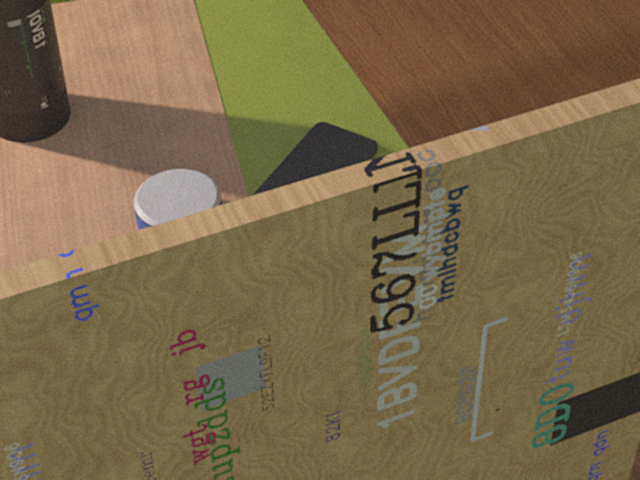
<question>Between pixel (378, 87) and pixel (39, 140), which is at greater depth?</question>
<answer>Pixel (378, 87).</answer>
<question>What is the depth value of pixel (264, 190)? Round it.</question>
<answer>Maybe 4 feet.</answer>
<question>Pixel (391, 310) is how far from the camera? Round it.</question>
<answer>3 feet from the camera.</answer>
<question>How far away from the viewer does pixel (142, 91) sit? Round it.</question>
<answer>Its depth is about 5 feet.</answer>
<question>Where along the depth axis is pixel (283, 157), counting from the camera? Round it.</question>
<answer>Close to 5 feet.</answer>
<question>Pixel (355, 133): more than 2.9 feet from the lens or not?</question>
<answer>yes</answer>
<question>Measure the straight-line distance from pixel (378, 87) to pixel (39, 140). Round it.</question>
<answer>It's about 4 feet.</answer>
